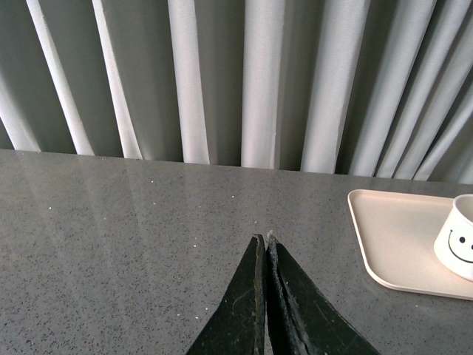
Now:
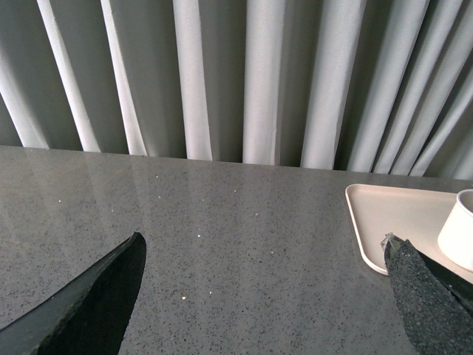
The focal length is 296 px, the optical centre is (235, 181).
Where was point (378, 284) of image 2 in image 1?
[383, 298]
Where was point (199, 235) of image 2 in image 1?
[195, 245]
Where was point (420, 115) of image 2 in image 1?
[425, 118]
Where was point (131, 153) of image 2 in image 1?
[126, 156]
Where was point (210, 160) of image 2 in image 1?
[207, 163]
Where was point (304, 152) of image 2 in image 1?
[304, 156]
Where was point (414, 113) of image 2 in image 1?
[419, 116]
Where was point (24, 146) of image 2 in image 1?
[15, 148]
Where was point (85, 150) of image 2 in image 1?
[78, 153]
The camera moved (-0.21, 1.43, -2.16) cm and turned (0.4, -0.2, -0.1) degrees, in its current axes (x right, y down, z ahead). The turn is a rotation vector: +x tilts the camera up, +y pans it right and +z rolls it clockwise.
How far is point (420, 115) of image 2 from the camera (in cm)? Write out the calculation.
In image 1: (425, 118)
Lens distortion: small
With the camera's turn undone = (425, 118) rotated by (-0.4, 0.2, 0.1) degrees = (426, 120)
Disparity in x = 426 − 420 = 6 px, too small to triangulate
Depth by eye ≈ 56.0 cm
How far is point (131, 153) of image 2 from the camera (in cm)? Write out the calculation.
In image 1: (126, 156)
Lens distortion: small
With the camera's turn undone = (126, 156) rotated by (-0.4, 0.2, 0.1) degrees = (127, 158)
Disparity in y = 158 − 153 = 5 px, too small to triangulate
Depth by eye ≈ 69.4 cm
